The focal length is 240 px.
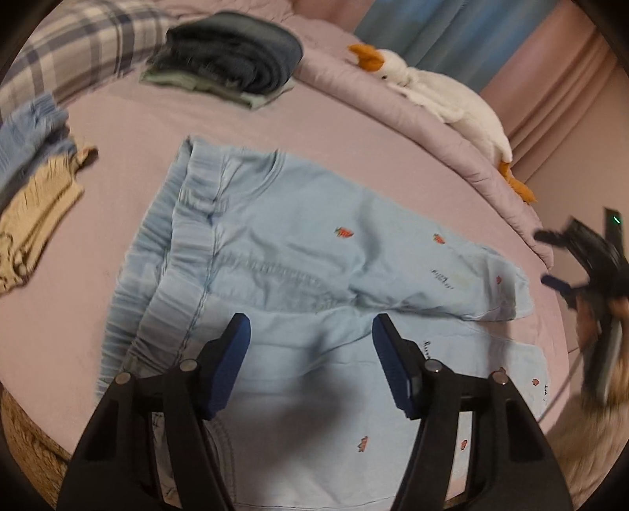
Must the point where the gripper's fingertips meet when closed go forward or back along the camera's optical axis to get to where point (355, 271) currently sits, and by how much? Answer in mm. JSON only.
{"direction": "forward", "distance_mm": 48}

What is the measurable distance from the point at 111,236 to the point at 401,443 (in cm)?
28.1

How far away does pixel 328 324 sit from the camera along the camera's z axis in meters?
0.174

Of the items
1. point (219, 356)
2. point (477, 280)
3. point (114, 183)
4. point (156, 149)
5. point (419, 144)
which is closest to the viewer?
point (219, 356)

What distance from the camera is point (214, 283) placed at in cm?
15.3

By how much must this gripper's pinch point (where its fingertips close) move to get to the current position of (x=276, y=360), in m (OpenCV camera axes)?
(-0.024, 0.030, 0.011)

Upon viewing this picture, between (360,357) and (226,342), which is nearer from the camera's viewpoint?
(226,342)

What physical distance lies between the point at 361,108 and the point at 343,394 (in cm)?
54.2

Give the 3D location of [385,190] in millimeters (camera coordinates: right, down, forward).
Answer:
(100, -95, 326)

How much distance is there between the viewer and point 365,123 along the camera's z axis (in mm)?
451

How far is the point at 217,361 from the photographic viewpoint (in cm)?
7.4

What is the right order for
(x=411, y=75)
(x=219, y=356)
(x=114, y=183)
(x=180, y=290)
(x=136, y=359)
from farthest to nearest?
(x=411, y=75)
(x=114, y=183)
(x=180, y=290)
(x=136, y=359)
(x=219, y=356)

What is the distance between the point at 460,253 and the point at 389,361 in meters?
0.267

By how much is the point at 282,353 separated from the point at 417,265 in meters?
0.149

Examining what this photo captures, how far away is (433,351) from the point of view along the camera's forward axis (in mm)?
205

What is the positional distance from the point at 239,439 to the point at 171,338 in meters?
0.070

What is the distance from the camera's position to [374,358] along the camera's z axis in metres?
0.167

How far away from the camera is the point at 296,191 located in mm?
215

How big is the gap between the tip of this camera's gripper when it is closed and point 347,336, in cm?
5.5

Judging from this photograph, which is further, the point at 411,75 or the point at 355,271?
the point at 411,75

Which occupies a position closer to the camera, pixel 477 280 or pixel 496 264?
pixel 477 280

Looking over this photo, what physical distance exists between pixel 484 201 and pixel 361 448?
2.286ft

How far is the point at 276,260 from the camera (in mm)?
166

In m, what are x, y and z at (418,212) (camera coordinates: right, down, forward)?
(0.155, -0.067, 0.335)

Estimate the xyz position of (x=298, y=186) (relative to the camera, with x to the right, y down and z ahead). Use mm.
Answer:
(-16, -66, 217)

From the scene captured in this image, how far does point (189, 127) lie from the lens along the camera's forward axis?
23.1cm

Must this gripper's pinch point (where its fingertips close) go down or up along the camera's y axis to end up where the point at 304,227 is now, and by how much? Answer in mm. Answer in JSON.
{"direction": "up", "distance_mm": 60}
